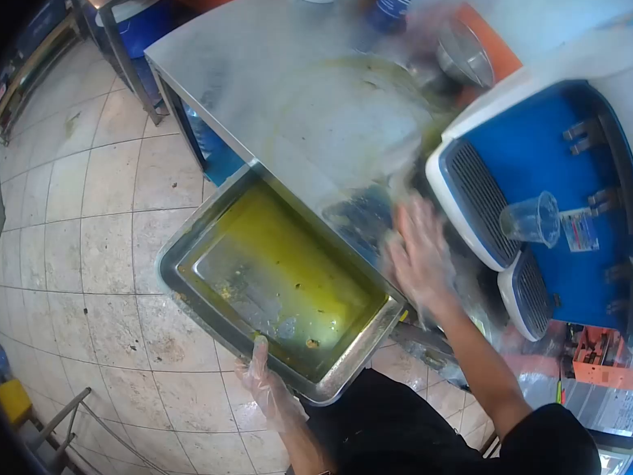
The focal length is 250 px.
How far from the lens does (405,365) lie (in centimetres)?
122.5

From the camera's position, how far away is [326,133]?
1.255ft

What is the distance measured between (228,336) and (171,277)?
13.2cm

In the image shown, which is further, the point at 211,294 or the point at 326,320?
the point at 326,320

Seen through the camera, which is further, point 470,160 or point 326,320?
point 326,320

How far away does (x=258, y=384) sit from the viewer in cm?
32.1

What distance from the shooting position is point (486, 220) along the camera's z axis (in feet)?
1.133

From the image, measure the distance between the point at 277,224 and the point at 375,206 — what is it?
168 mm

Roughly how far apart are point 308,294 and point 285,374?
15.2cm

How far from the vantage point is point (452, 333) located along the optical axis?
326 mm

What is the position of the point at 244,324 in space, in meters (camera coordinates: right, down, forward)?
(-0.123, 0.145, 0.391)

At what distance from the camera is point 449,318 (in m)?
0.328

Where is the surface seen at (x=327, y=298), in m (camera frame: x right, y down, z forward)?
(0.018, 0.109, 0.442)

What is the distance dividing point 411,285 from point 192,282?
349 millimetres

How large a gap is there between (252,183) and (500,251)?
1.490 feet

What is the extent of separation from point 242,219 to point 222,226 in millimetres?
38

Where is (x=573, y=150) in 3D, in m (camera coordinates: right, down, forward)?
(0.326, -0.116, 0.175)

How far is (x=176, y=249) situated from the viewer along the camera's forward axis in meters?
0.341

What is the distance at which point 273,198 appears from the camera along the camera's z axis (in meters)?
0.430

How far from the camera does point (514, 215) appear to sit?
0.350m

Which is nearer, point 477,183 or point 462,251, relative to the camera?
point 477,183
